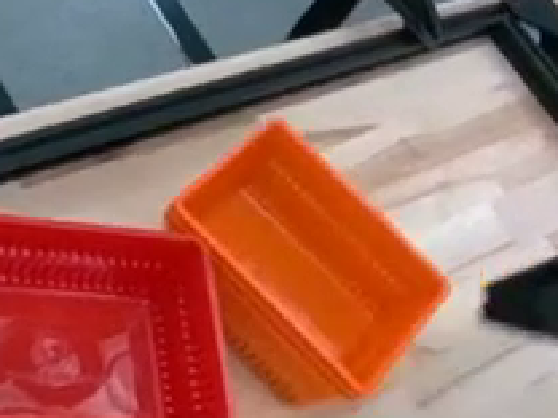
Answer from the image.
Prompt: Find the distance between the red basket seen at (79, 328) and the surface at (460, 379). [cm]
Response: 28.5 centimetres

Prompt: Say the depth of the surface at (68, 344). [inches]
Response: 18.9 inches

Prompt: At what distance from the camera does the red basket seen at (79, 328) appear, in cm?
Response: 48.9 centimetres

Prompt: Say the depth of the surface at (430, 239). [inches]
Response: 27.7 inches

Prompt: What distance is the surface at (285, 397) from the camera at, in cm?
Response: 55.1 centimetres

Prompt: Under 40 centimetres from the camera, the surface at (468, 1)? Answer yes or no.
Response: No

